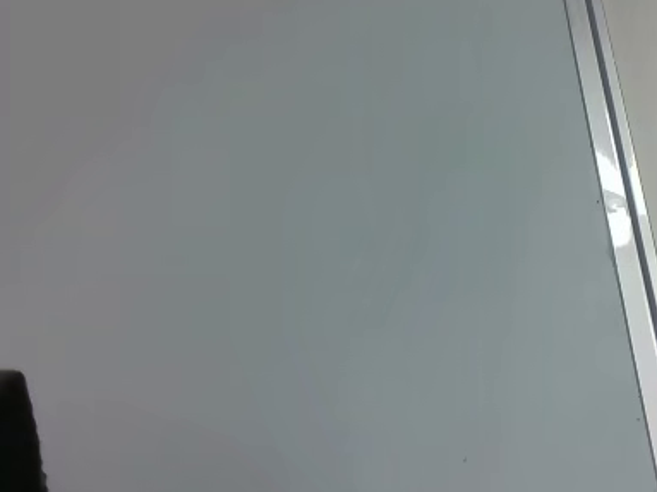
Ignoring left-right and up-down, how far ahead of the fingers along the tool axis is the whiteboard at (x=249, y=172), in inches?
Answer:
The whiteboard at (x=249, y=172) is 13.9 inches ahead.
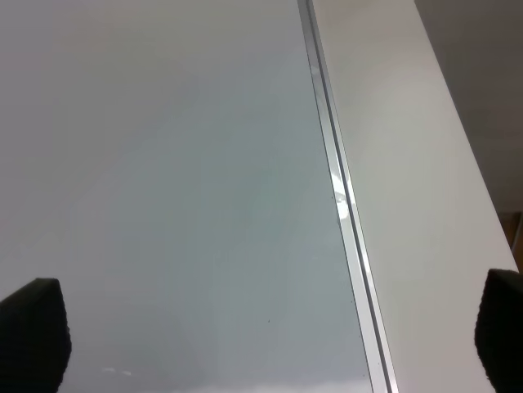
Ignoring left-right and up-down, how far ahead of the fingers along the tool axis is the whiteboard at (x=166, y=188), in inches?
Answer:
The whiteboard at (x=166, y=188) is 13.6 inches ahead.
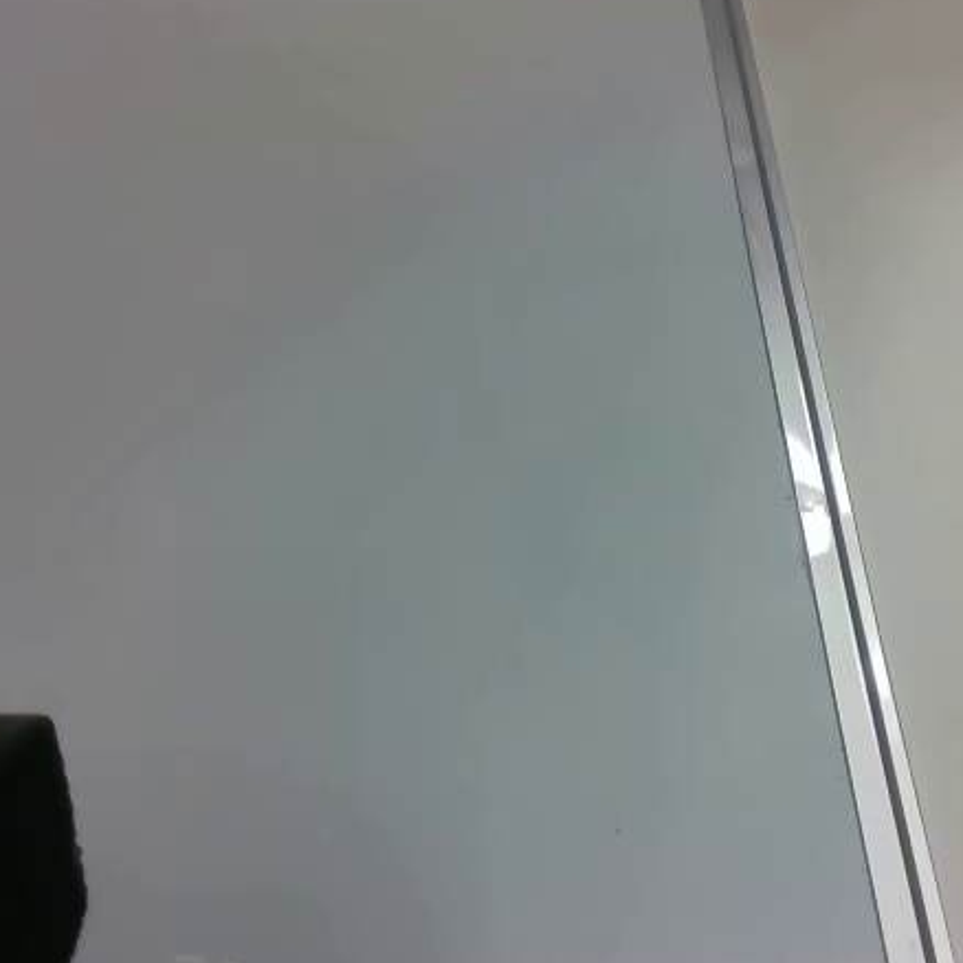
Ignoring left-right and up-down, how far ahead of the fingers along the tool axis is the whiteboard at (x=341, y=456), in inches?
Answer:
The whiteboard at (x=341, y=456) is 13.9 inches ahead.
